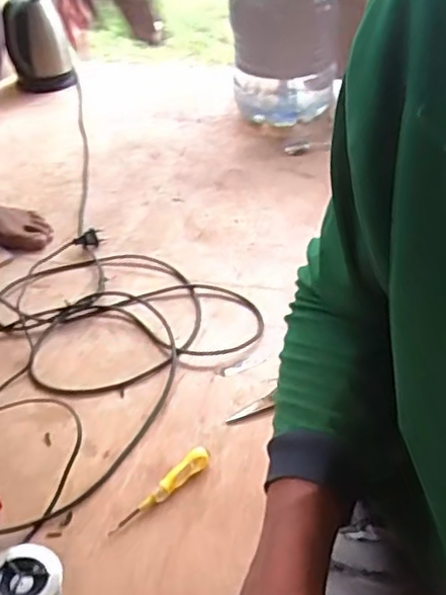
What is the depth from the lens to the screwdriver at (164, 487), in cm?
69.2
